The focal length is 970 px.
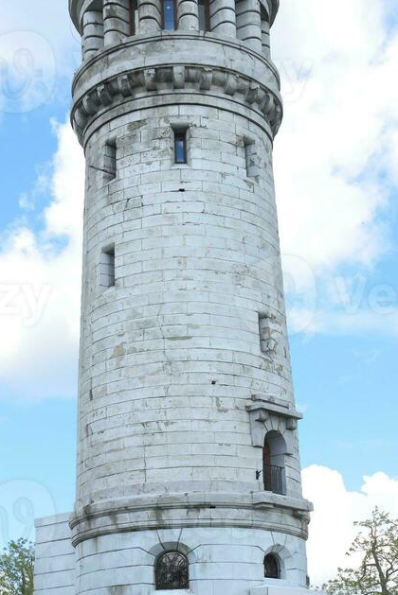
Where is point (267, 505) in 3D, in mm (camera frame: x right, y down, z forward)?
(2150, 6526, 30323)

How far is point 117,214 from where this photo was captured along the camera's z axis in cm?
3402

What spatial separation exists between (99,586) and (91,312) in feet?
30.4

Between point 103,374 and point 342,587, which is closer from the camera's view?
point 103,374

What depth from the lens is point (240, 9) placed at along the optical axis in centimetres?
3823

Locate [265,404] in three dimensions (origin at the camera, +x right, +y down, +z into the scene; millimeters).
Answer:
(2162, 3468, 31410)

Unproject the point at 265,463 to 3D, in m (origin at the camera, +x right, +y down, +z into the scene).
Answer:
(2.22, 5.52, 32.26)

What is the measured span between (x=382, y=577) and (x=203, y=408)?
2762 cm

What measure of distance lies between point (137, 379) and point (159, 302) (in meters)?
2.69

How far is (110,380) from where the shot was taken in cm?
3201

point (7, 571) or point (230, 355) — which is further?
point (7, 571)

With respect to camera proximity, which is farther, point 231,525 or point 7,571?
point 7,571

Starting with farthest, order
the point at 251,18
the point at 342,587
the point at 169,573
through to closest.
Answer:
the point at 342,587, the point at 251,18, the point at 169,573

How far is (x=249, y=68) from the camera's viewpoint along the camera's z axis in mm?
35878

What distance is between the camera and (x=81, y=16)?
39246 millimetres

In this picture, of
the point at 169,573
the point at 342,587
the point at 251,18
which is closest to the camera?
the point at 169,573

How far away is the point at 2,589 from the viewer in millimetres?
61052

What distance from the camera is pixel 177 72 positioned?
34.5 meters

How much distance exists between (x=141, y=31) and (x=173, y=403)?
14.0m

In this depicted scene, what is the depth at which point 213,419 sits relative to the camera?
3072cm

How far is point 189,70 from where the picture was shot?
114ft

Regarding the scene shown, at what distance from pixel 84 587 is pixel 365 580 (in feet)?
89.5

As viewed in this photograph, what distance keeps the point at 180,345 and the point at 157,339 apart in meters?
0.81
